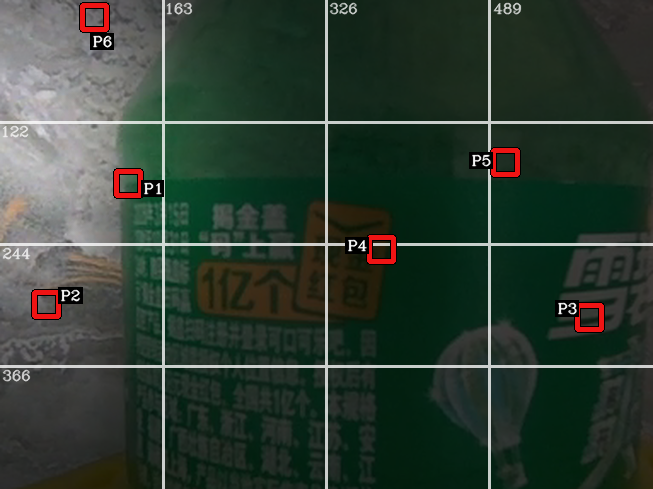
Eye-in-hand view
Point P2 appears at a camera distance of 11.2 cm.
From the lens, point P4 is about 5.2 cm away.
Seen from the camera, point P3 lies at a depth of 5.7 cm.
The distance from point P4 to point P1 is 2.8 cm.
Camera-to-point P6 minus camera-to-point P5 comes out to 5.8 cm.
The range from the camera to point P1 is 6.5 cm.
